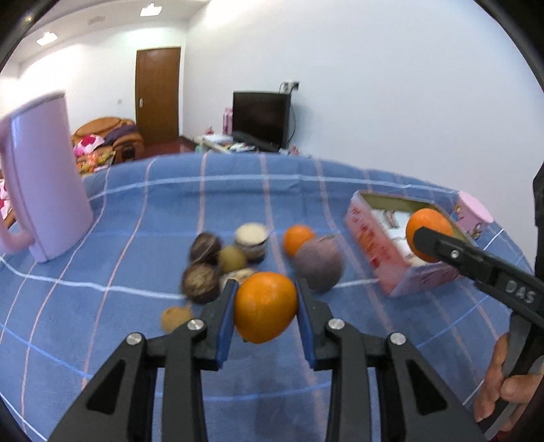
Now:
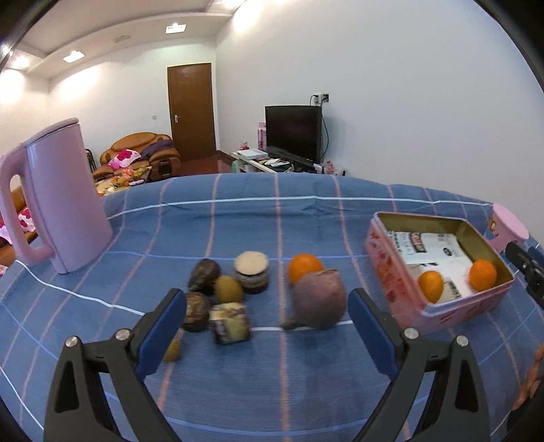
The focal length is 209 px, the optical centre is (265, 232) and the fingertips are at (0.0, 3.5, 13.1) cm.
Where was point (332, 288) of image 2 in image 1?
[332, 252]
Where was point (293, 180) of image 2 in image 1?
[279, 160]
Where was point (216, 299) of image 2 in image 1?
[221, 269]
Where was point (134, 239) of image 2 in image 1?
[119, 219]
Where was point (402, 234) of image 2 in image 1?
[378, 211]
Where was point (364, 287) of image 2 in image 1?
[349, 256]
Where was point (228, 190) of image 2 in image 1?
[216, 168]
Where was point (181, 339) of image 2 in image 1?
[190, 310]
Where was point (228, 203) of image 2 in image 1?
[218, 181]
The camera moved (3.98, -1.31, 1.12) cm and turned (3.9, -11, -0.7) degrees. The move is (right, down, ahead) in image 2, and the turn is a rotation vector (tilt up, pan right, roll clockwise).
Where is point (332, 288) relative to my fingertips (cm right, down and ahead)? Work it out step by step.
Match in image 1: (332, 252)
Lens distortion: small
With the camera's turn undone = (332, 252) rotated by (-3.9, 11, 0.7) degrees = (380, 270)
Shift in x = 380 − 332 = 48 px
Pixels from centre = 380 − 265 = 115 px
Depth = (focal length × move right − pixels from centre × move ahead) ÷ shift = (209 × 3.98 − 115 × 1.12) ÷ 48 = (831.82 − 128.8) ÷ 48 = 703.02 ÷ 48 = 14.6 cm
Right of the camera ≈ 5.0 cm
Down from the camera ≈ 4.2 cm
Offset = (right, down, depth) − fingertips = (5.0, 4.2, 14.6) − (0.0, 3.5, 13.1) = (5.0, 0.7, 1.5) cm
Would closing now pinch that exact spot? no
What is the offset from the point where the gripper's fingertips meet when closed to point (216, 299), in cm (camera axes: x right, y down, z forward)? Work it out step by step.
Match in image 1: (221, 269)
Lens distortion: small
With the camera's turn undone = (221, 269) rotated by (-3.9, 11, 0.7) degrees = (261, 283)
Shift in x = 261 − 216 = 45 px
Pixels from centre = 261 − 265 = -4 px
Depth = (focal length × move right − pixels from centre × move ahead) ÷ shift = (209 × 3.98 − (-4) × 1.12) ÷ 45 = (831.82 − (-4.48)) ÷ 45 = 836.3 ÷ 45 = 18.6 cm
Right of the camera ≈ -4.7 cm
Down from the camera ≈ 6.3 cm
Offset = (right, down, depth) − fingertips = (-4.7, 6.3, 18.6) − (0.0, 3.5, 13.1) = (-4.7, 2.8, 5.5) cm
Would closing now pinch that exact spot? no
